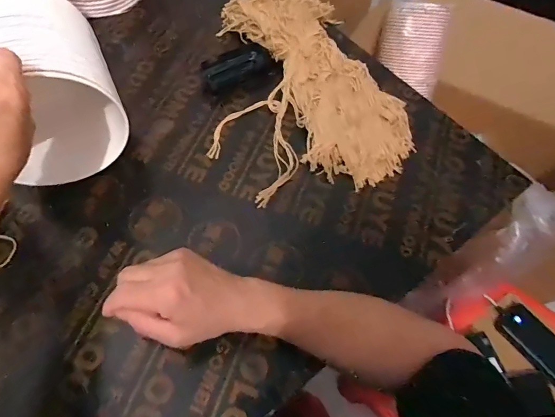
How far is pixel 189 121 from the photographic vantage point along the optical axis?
527 mm

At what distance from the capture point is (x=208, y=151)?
1.670ft

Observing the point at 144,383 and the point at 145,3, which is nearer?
the point at 144,383

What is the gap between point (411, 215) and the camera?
1.603ft

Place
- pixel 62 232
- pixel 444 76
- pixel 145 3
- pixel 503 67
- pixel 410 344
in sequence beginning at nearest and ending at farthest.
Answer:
pixel 410 344
pixel 62 232
pixel 145 3
pixel 503 67
pixel 444 76

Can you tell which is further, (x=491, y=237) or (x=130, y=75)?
(x=491, y=237)

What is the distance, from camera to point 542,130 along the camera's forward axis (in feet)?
3.71

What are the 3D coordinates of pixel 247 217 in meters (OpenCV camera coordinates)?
(-0.039, 0.012, 0.466)

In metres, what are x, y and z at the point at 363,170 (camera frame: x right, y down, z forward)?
(0.117, -0.052, 0.507)

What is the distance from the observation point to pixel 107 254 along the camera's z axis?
428 mm

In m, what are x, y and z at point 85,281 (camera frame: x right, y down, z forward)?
(-0.225, 0.084, 0.413)

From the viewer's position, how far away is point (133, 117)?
51.5 centimetres

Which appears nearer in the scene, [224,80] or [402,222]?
[402,222]

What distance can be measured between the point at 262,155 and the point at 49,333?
0.34 meters

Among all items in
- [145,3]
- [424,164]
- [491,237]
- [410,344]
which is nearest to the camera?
[410,344]

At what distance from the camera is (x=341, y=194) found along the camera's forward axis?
489 millimetres

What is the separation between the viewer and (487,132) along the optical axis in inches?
51.78

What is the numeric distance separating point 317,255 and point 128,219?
24.0cm

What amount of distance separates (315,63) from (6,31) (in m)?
0.40

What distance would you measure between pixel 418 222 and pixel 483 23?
90.0 centimetres

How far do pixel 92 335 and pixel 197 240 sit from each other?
15.4cm

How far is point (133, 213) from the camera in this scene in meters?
0.45

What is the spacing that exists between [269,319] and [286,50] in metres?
0.42
